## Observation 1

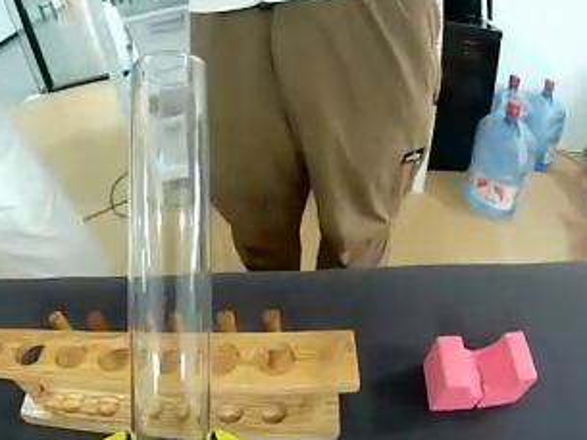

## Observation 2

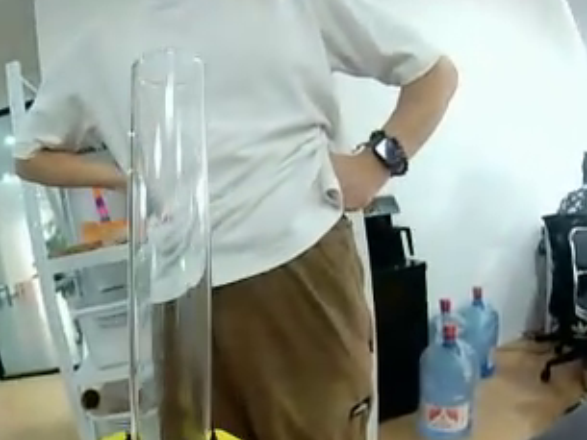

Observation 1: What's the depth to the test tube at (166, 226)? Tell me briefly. The test tube at (166, 226) sits 0.093 m from the camera.
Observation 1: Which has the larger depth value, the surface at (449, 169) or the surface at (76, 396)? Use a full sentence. Of the pair the surface at (449, 169) and the surface at (76, 396), the one farther out is the surface at (449, 169).
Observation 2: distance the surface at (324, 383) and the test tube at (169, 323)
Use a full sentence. Between the surface at (324, 383) and the test tube at (169, 323), the distance is 0.512 m.
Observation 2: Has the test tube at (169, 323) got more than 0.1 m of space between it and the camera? no
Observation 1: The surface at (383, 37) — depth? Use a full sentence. The surface at (383, 37) lies at roughly 0.483 m from the camera.
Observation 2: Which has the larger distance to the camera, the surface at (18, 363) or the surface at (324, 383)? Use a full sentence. Between the surface at (18, 363) and the surface at (324, 383), the greater distance from the camera belongs to the surface at (18, 363).
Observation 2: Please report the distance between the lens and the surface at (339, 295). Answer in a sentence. The camera's distance to the surface at (339, 295) comes out to 0.569 m.
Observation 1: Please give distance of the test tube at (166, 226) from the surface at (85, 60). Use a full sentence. The Euclidean distance from the test tube at (166, 226) to the surface at (85, 60) measures 3.498 m.
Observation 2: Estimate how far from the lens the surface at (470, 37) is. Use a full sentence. The estimated depth of the surface at (470, 37) from the camera is 2.045 m.
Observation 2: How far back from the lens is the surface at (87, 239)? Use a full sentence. The z-distance from the camera to the surface at (87, 239) is 1.280 m.
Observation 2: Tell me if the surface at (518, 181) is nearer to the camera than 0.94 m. no
